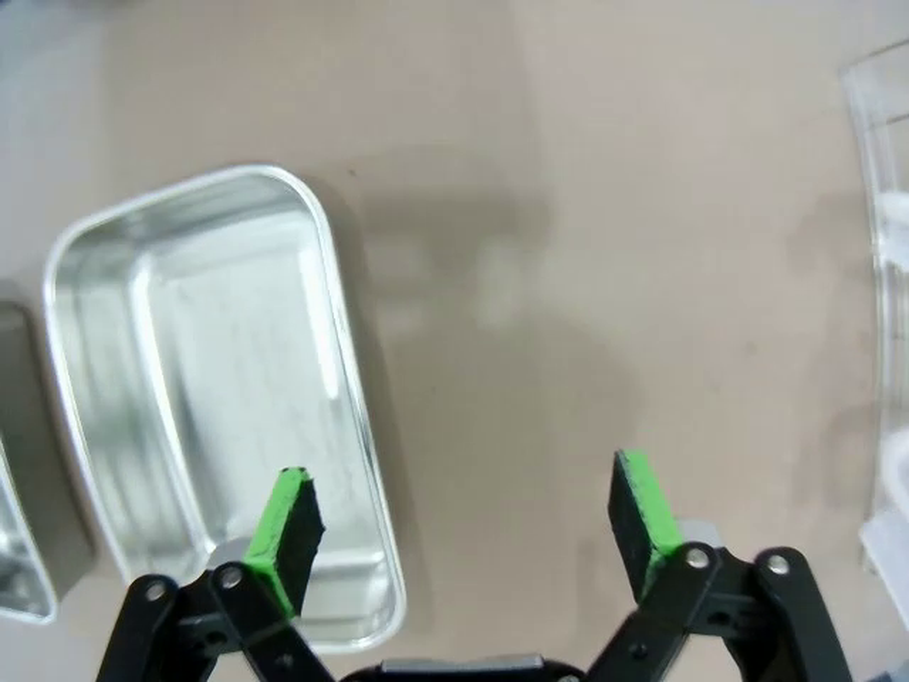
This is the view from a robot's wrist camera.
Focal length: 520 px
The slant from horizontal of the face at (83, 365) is 89 deg.
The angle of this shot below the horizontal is 82 deg.
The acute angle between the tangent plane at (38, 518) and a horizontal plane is 79 deg.
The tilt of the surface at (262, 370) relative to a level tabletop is 0 deg.
